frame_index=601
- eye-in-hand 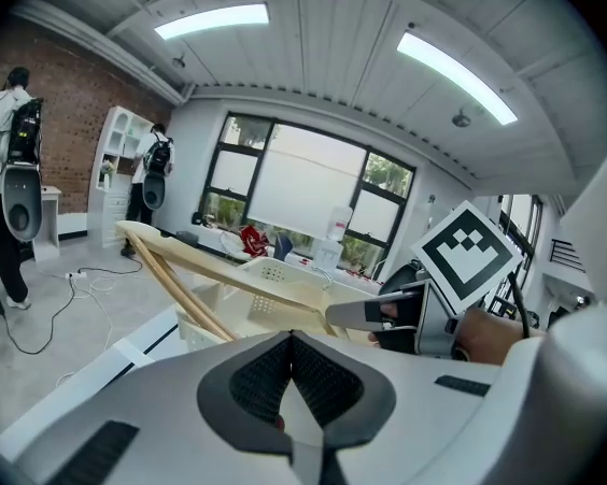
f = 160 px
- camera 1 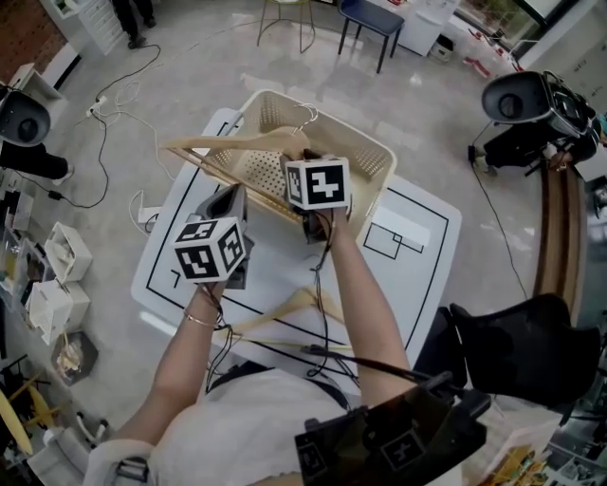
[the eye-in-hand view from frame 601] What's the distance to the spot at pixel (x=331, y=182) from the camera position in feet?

Around 8.9 ft

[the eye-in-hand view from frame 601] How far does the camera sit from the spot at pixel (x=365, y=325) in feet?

Around 0.5 ft

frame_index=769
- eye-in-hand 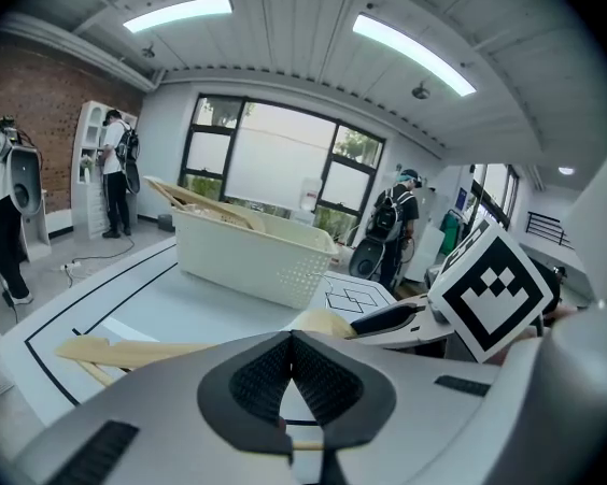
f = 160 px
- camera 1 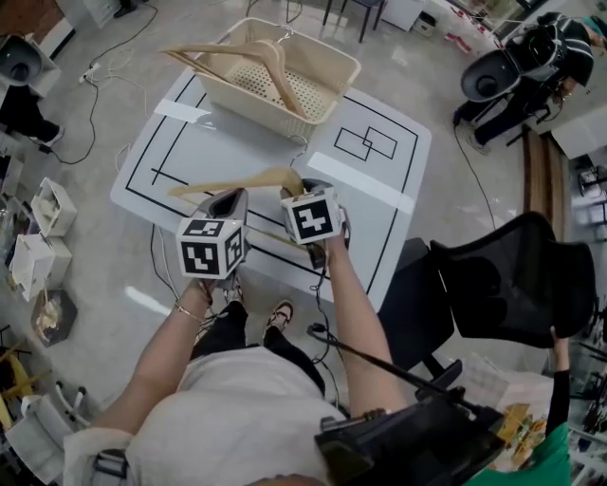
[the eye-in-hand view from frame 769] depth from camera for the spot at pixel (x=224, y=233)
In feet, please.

Around 0.9 ft

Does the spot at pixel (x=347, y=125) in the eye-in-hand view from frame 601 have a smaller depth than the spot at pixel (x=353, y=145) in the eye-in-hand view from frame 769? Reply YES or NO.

YES

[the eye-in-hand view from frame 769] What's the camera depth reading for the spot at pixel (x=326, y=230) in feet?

Around 10.4 ft

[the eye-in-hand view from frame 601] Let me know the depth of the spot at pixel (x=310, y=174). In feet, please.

Around 8.8 ft

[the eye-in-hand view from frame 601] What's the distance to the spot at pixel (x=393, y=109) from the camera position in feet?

Around 6.0 ft

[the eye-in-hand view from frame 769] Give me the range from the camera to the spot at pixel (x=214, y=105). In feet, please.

Around 7.4 ft

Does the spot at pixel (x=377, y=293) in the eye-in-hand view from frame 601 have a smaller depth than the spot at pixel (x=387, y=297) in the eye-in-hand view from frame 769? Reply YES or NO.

NO

